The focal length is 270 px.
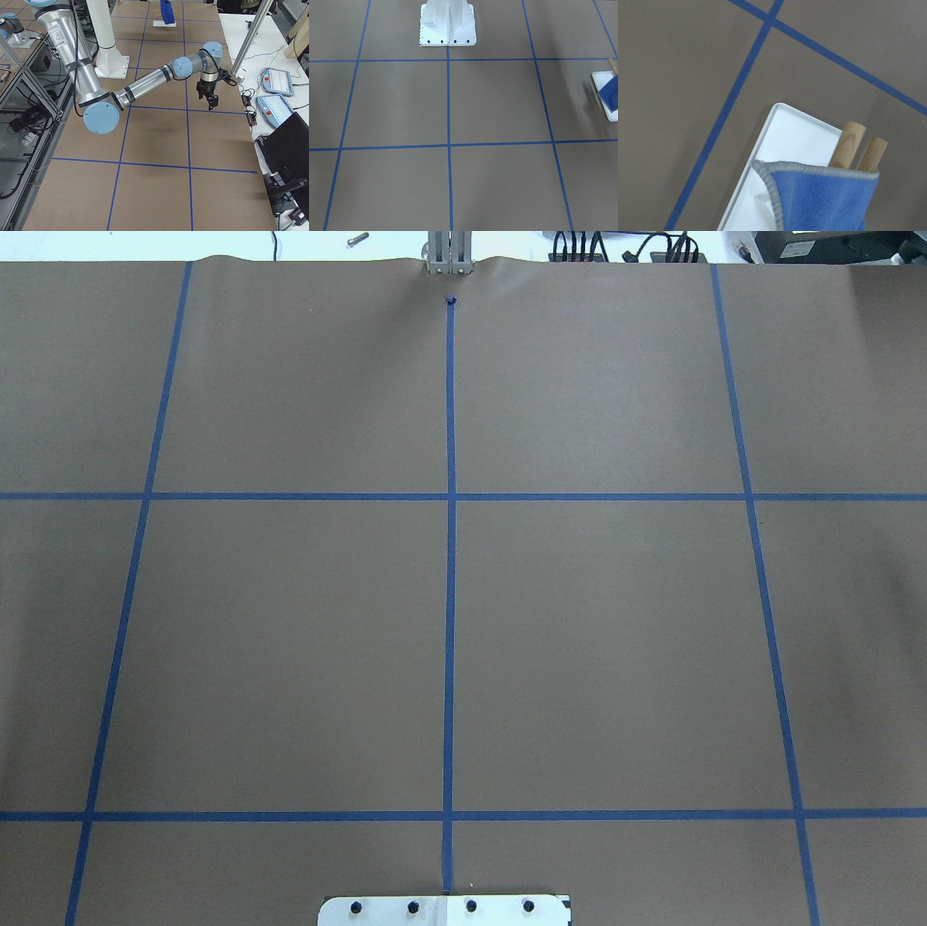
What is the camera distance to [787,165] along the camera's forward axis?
0.175m

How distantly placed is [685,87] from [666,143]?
67mm

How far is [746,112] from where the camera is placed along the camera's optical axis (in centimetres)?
32.2

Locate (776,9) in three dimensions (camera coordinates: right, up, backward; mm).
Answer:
(4, 123, -320)

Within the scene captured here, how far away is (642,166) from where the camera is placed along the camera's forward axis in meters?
0.299

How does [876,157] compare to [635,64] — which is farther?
[635,64]

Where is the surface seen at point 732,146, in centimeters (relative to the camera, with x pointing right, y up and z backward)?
(-4.7, -3.6, -32.1)

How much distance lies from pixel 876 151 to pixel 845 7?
0.623ft

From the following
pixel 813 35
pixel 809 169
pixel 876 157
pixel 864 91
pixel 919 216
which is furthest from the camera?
pixel 919 216

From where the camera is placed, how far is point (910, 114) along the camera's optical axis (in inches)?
14.74

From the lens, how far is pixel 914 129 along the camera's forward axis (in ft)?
1.241

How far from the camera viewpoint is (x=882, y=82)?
0.361m

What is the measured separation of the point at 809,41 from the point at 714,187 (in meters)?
0.208

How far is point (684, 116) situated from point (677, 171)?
0.206 feet

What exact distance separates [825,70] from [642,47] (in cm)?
21.2

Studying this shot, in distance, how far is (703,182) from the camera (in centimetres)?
31.7

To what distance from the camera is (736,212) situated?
0.328m

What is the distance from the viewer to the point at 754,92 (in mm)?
322

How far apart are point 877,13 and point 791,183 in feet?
0.897

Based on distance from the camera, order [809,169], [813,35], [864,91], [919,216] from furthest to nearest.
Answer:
1. [919,216]
2. [864,91]
3. [813,35]
4. [809,169]

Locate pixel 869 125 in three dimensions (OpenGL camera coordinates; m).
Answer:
(0.125, -0.013, -0.362)

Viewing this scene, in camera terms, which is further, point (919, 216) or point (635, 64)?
point (919, 216)

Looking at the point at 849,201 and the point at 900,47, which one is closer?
the point at 849,201
